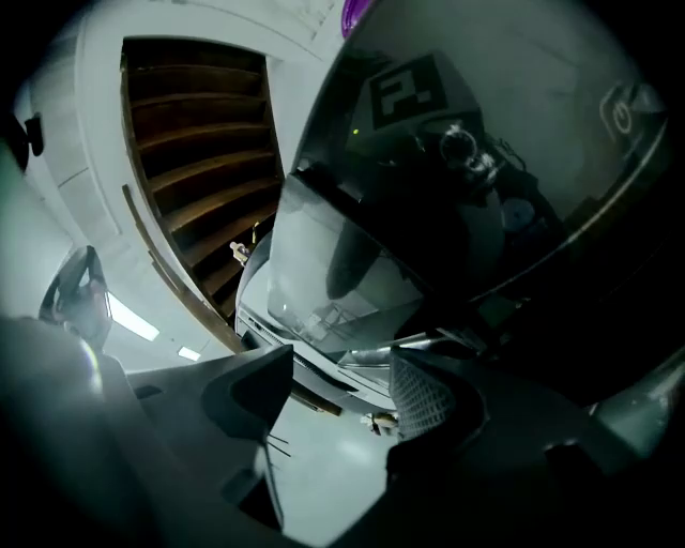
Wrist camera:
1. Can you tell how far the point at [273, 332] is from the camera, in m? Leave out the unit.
0.545
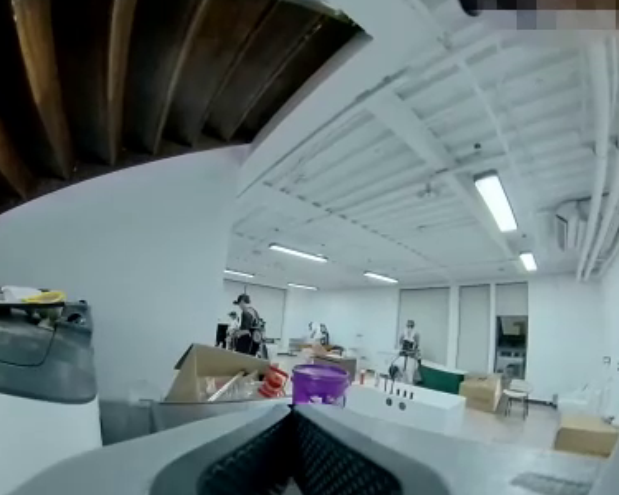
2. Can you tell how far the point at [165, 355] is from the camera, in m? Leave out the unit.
1.366
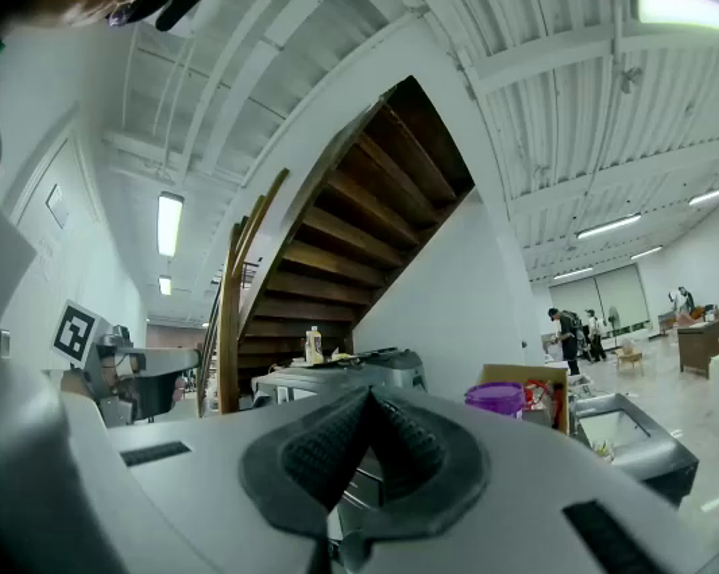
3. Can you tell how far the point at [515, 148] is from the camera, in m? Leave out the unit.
1.307
